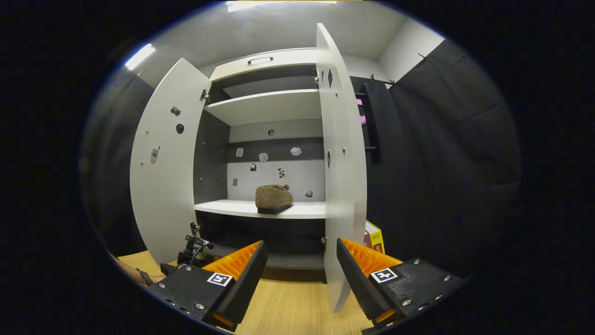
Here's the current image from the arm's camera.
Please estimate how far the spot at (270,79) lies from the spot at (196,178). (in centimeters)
57.7 cm.
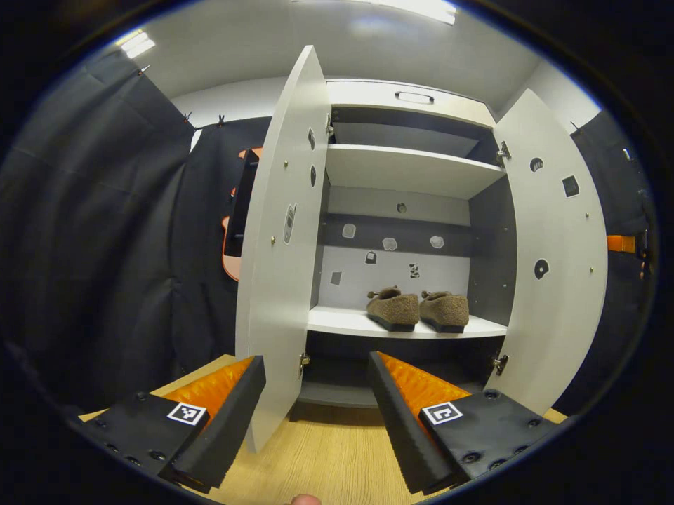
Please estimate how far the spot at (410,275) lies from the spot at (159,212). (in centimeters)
107.8 cm.
